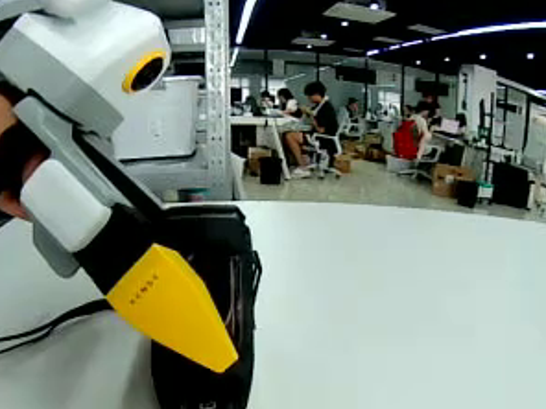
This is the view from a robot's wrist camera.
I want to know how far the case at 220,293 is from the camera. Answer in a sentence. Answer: The picture puts the case at 220,293 at a depth of 15 cm.
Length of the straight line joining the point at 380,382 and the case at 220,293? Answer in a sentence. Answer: Measured point to point, the point at 380,382 and the case at 220,293 are 10 cm apart.
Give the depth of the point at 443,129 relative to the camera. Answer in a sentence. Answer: Along the camera's viewing axis, the point at 443,129 is 513 cm out.
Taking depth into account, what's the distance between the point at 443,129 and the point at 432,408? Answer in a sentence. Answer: A straight line from the point at 443,129 to the point at 432,408 would be 562 cm long.
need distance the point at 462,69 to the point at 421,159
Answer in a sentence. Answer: Going straight from the point at 462,69 to the point at 421,159 covers 252 cm.
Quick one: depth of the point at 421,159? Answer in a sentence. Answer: Relative to the camera, the point at 421,159 sits at a depth of 485 cm.
